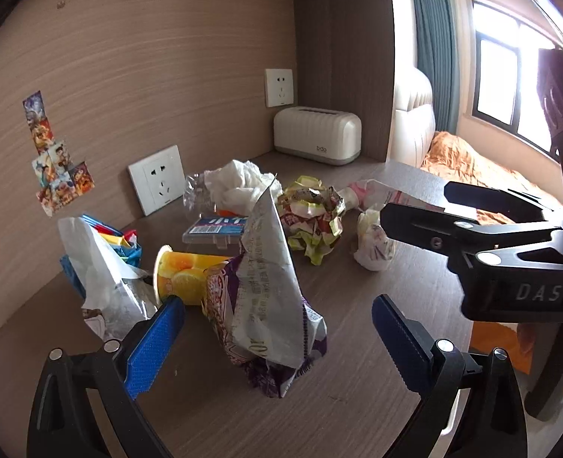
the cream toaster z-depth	15.6 inches
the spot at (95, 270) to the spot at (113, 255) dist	0.8 inches
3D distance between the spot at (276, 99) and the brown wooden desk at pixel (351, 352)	18.3 inches
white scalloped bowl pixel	not in frame
